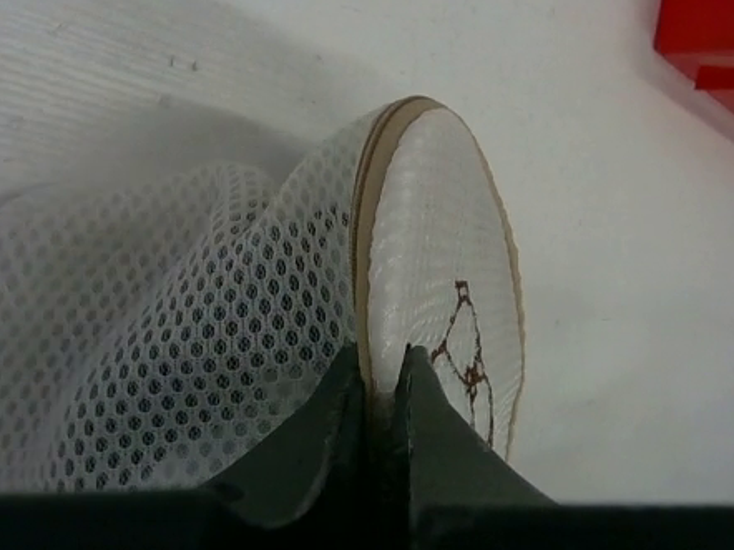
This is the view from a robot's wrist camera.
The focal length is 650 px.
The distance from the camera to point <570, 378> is 417 mm.
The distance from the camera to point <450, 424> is 97 mm.
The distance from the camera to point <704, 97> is 490 mm.
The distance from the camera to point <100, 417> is 167 mm.
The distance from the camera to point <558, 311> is 395 mm.
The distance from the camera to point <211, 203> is 211 mm.
